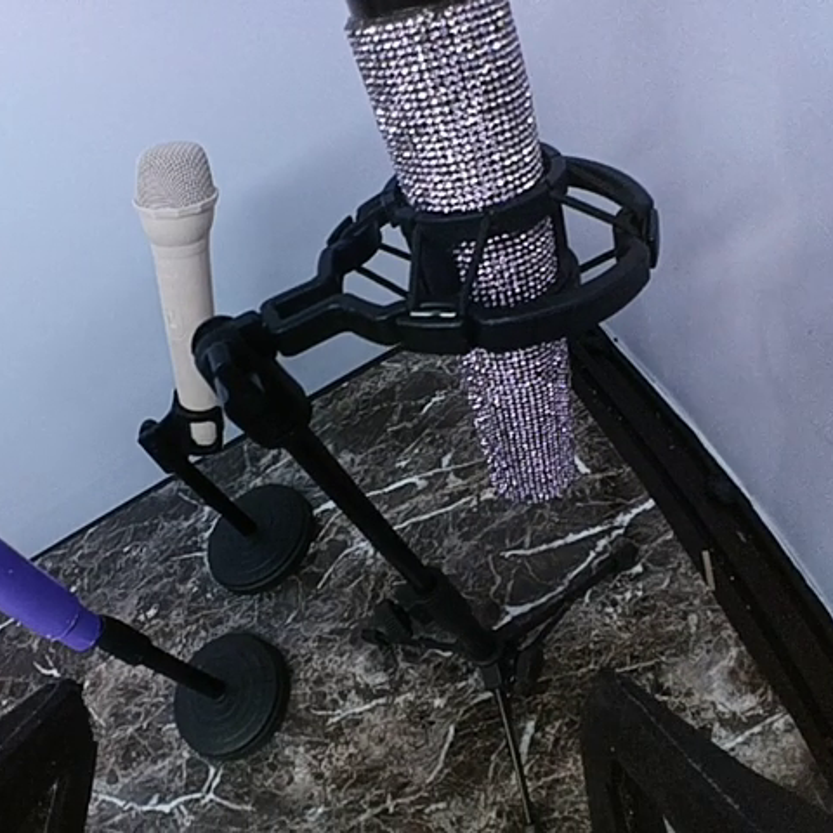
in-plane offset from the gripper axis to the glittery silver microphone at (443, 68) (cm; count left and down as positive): -2.3, -10.8
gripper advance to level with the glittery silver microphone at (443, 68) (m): 0.076
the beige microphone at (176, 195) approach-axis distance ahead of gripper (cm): 26.2
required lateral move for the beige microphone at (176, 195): left
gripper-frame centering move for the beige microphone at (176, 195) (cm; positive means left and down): 8.9, -6.7
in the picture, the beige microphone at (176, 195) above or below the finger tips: above
